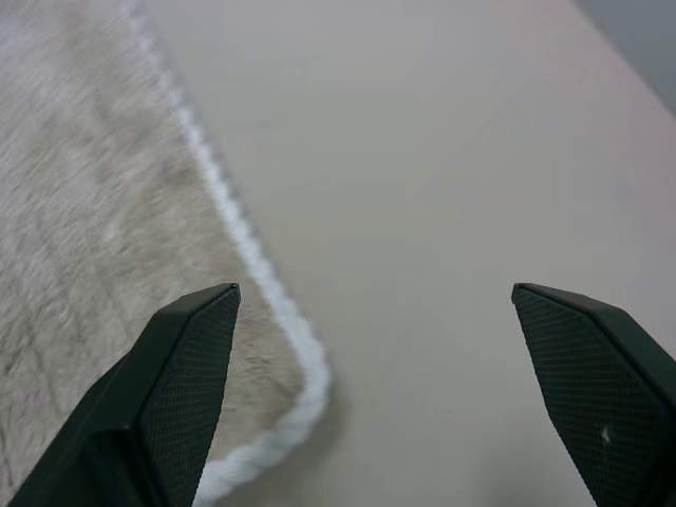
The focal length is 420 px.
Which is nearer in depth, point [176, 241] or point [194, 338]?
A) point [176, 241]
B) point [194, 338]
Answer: B)
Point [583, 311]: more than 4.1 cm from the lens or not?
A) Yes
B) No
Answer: A)
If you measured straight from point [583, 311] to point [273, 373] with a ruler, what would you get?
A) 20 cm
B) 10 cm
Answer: B)
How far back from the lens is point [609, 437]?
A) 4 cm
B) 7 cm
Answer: B)
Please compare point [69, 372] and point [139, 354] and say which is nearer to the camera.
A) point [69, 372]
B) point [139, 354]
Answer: B)
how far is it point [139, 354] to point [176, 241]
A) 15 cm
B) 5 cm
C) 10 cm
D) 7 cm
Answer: C)
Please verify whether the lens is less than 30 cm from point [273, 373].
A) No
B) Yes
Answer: B)
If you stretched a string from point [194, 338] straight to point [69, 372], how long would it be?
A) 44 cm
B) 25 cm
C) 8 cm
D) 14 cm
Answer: C)
